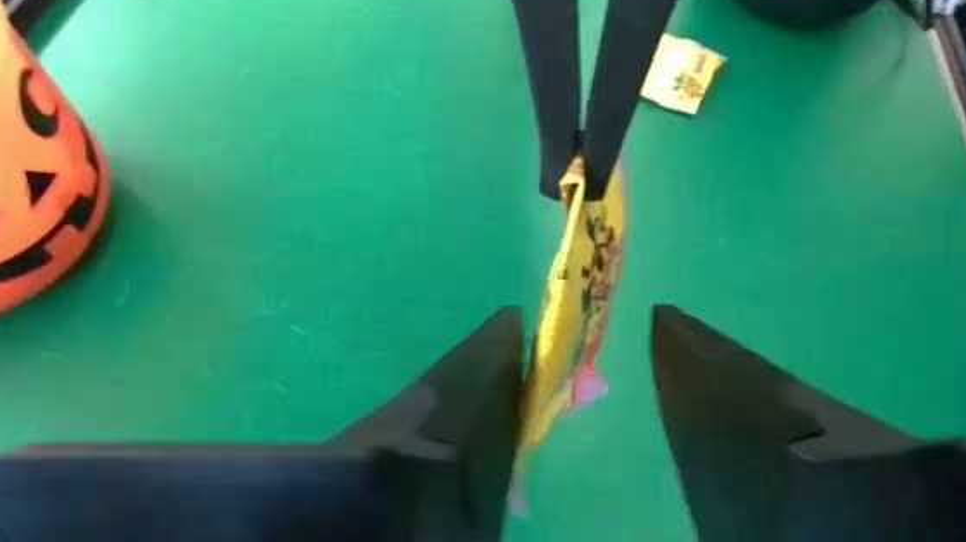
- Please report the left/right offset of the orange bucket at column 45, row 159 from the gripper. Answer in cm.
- 25.0 cm to the left
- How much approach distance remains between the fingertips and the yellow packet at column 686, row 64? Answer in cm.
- 36.1 cm
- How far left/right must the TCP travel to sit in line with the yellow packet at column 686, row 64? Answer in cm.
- 10.1 cm to the right
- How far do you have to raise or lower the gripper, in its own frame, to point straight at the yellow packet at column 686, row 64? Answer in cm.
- 3.2 cm up
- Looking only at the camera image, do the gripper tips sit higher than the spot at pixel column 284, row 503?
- yes
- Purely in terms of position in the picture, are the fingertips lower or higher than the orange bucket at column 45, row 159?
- lower
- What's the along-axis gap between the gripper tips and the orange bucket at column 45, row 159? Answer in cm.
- 16.6 cm
